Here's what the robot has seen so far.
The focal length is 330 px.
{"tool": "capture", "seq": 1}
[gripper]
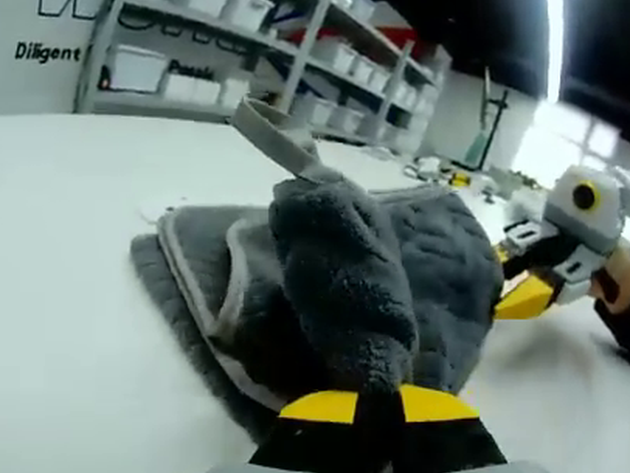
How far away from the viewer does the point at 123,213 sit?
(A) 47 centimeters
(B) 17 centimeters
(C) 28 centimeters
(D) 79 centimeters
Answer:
C
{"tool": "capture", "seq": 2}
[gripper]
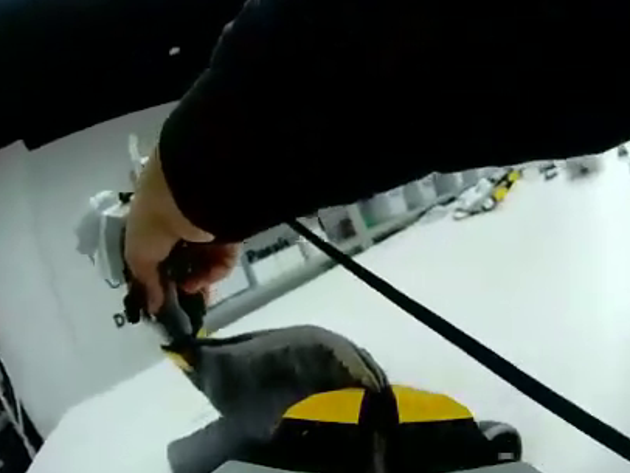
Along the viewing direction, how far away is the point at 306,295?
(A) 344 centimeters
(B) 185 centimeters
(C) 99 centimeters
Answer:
C
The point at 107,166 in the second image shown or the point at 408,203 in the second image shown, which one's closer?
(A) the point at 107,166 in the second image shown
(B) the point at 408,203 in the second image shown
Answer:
A
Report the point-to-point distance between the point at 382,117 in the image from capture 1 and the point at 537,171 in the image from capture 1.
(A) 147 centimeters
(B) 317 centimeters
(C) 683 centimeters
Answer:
B
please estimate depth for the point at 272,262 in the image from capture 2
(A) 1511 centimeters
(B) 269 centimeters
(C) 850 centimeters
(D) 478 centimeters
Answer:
B
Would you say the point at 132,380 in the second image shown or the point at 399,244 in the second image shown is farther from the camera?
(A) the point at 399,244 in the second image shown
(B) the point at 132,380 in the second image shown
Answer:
A
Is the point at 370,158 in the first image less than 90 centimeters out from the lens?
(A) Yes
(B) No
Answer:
B
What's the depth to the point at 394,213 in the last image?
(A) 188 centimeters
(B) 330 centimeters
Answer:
B
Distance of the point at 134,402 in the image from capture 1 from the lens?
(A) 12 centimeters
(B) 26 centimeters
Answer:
A
